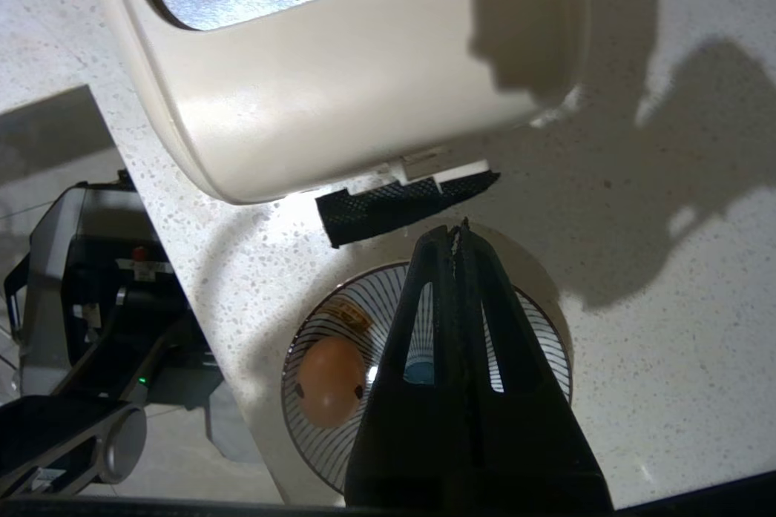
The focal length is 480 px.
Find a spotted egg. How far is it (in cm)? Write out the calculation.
Pixel: (329, 382)
Edge pixels: (331, 336), (331, 428)
Size in pixels = 428 - 336 = 92 px
Physical size ~ 5.5 cm
Depth = focal length * physical size / size in pixels = 480 * 5.5 / 92 = 28.7 cm
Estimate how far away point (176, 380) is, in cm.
105.9
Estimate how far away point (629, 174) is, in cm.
29.0
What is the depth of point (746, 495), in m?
0.34
